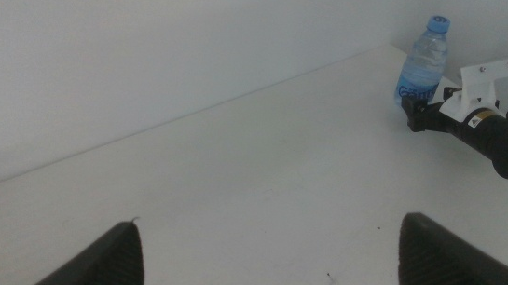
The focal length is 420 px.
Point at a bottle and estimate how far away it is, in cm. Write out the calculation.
Position in the image: (423, 65)
Opposite edges: (412, 95), (443, 16)
Apparent size = √((443 - 412)² + (95 - 16)²) = 85 px
True size ≈ 13.3 cm
Distance = focal length · true size / apparent size = 420 · 13.3 / 85 = 65.7 cm
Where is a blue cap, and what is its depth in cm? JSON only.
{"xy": [438, 24], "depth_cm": 64.9}
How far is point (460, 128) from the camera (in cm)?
60.0
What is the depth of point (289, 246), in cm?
54.2
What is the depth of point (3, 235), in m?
0.543
